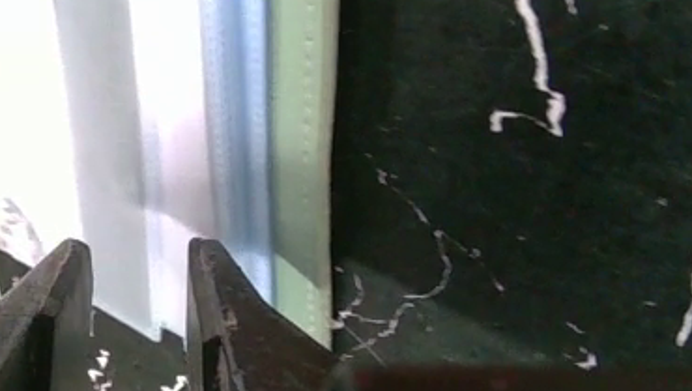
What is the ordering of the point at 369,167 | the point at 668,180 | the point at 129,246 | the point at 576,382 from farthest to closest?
1. the point at 129,246
2. the point at 369,167
3. the point at 668,180
4. the point at 576,382

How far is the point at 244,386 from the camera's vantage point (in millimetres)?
80

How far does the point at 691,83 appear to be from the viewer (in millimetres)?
116

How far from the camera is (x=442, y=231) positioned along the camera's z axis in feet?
0.480

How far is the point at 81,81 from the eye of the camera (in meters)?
0.148

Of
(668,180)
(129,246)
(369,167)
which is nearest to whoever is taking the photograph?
(668,180)

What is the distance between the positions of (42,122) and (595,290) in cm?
10.7

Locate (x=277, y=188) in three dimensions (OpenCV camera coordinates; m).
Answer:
(-0.013, -0.001, 0.145)

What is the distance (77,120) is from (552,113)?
8.8 cm

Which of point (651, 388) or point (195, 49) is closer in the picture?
point (651, 388)

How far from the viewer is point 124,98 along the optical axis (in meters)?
0.146

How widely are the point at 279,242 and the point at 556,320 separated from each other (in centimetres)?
4.9

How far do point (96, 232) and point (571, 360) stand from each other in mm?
97

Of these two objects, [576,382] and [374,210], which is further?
[374,210]

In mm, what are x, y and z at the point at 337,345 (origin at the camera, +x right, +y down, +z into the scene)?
(-3, 31, 174)

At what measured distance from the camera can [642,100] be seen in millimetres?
120

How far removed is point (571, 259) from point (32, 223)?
0.384 feet

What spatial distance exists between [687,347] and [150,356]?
0.127 meters

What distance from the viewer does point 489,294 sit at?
150 millimetres

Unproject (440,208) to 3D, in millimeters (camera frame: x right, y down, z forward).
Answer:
(15, 2, 144)

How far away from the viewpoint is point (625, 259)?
134 millimetres

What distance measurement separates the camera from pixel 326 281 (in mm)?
156
